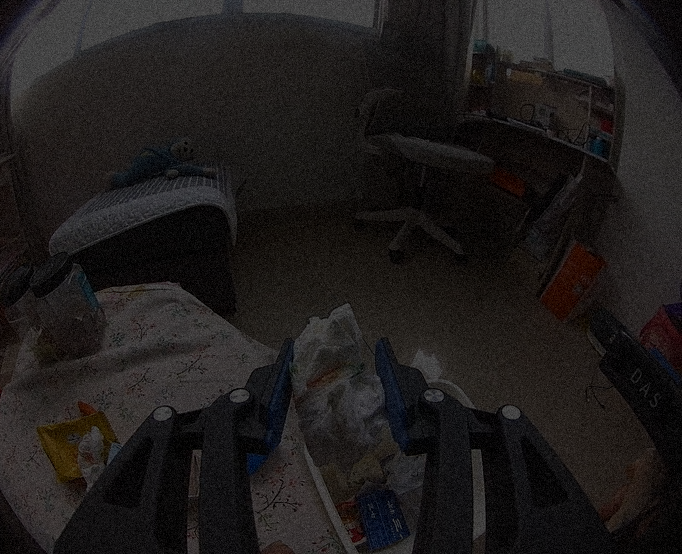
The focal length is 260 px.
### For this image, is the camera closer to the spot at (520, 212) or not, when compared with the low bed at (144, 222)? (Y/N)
N

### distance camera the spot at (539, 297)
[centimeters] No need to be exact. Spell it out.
ninety-five centimetres

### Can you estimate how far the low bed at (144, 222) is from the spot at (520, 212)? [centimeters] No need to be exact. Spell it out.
one hundred seventy-two centimetres

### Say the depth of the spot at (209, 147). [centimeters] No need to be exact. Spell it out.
ninety-five centimetres

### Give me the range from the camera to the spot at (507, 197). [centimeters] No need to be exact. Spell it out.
one hundred thirteen centimetres

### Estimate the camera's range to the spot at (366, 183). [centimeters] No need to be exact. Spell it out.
one hundred thirty-six centimetres

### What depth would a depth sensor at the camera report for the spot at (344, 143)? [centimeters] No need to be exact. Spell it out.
one hundred twenty centimetres

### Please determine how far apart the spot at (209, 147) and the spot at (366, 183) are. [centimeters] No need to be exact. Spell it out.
eighty-four centimetres

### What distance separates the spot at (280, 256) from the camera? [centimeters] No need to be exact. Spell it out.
one hundred five centimetres

